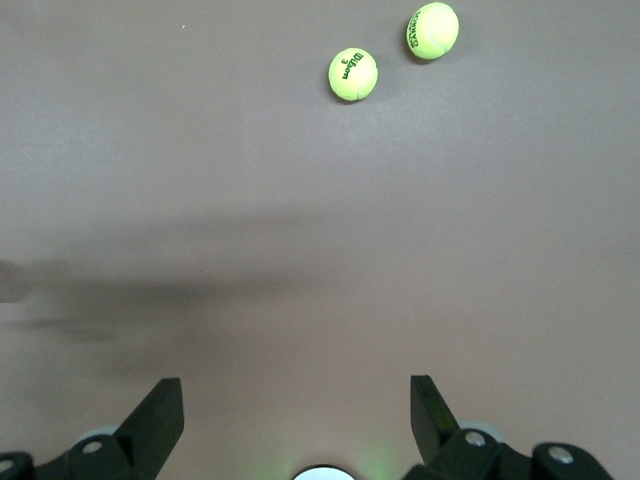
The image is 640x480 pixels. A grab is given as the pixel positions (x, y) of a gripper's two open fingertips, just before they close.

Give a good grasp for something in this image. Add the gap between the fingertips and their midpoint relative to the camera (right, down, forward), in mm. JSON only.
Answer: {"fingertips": [[322, 68], [382, 85]], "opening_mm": 87, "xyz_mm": [42, -233, 545]}

